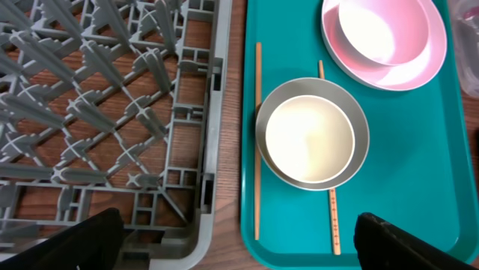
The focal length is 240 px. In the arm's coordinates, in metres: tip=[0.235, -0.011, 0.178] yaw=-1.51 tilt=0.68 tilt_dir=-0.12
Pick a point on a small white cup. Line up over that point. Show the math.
Small white cup: pixel (308, 139)
Spot straight below the gripper: (215, 200)
Error right in the image ≈ 0.077 m
Error up in the image ≈ 0.056 m
Image right, in the arm's axes = (cos(yaw), sin(yaw)) = (cos(-1.51), sin(-1.51)) = (0.061, -0.998)
Image up, in the arm's axes = (-sin(yaw), cos(yaw)) = (0.998, 0.061)
Move = error right × image right + error up × image up = 0.077 × (0.061, -0.998) + 0.056 × (0.998, 0.061) = (0.061, -0.073) m
New position = tip + move = (0.235, -0.011) + (0.061, -0.073) = (0.296, -0.084) m
Length of the move = √(0.061² + (-0.073)²) = 0.095 m
Lined up before the move (within 0.02 m)? 0.095 ≥ 0.02, so no
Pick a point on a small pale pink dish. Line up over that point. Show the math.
Small pale pink dish: pixel (375, 30)
Spot straight below the gripper: (215, 200)
Error right in the image ≈ 0.221 m
Error up in the image ≈ 0.237 m
Image right, in the arm's axes = (cos(yaw), sin(yaw)) = (cos(-1.51), sin(-1.51)) = (0.061, -0.998)
Image up, in the arm's axes = (-sin(yaw), cos(yaw)) = (0.998, 0.061)
Move = error right × image right + error up × image up = 0.221 × (0.061, -0.998) + 0.237 × (0.998, 0.061) = (0.250, -0.206) m
New position = tip + move = (0.235, -0.011) + (0.250, -0.206) = (0.485, -0.217) m
Length of the move = √(0.250² + (-0.206)²) = 0.324 m
Lined up before the move (within 0.02 m)? 0.324 ≥ 0.02, so no
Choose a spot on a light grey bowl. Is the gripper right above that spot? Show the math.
Light grey bowl: pixel (360, 139)
Spot straight below the gripper: (215, 200)
Error right in the image ≈ 0.146 m
Error up in the image ≈ 0.065 m
Image right, in the arm's axes = (cos(yaw), sin(yaw)) = (cos(-1.51), sin(-1.51)) = (0.061, -0.998)
Image up, in the arm's axes = (-sin(yaw), cos(yaw)) = (0.998, 0.061)
Move = error right × image right + error up × image up = 0.146 × (0.061, -0.998) + 0.065 × (0.998, 0.061) = (0.074, -0.142) m
New position = tip + move = (0.235, -0.011) + (0.074, -0.142) = (0.309, -0.153) m
Length of the move = √(0.074² + (-0.142)²) = 0.160 m
Lined up (within 0.02 m)? 0.160 ≥ 0.02, so no
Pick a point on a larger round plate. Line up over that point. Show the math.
Larger round plate: pixel (419, 64)
Spot straight below the gripper: (215, 200)
Error right in the image ≈ 0.281 m
Error up in the image ≈ 0.187 m
Image right, in the arm's axes = (cos(yaw), sin(yaw)) = (cos(-1.51), sin(-1.51)) = (0.061, -0.998)
Image up, in the arm's axes = (-sin(yaw), cos(yaw)) = (0.998, 0.061)
Move = error right × image right + error up × image up = 0.281 × (0.061, -0.998) + 0.187 × (0.998, 0.061) = (0.204, -0.269) m
New position = tip + move = (0.235, -0.011) + (0.204, -0.269) = (0.439, -0.280) m
Length of the move = √(0.204² + (-0.269)²) = 0.338 m
Lined up before the move (within 0.02 m)? 0.338 ≥ 0.02, so no
